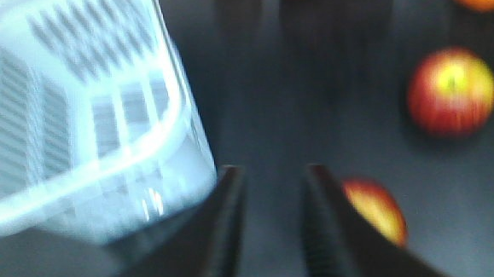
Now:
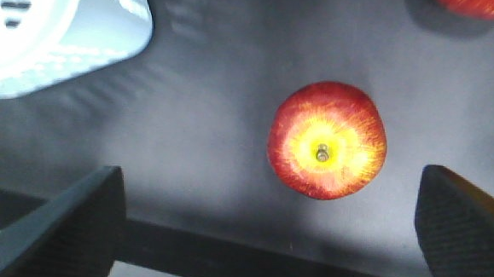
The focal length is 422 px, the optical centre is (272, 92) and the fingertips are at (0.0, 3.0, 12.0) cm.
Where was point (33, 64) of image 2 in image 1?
[153, 169]
